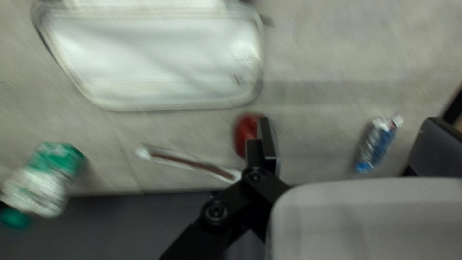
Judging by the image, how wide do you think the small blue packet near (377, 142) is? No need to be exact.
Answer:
roughly 47 millimeters
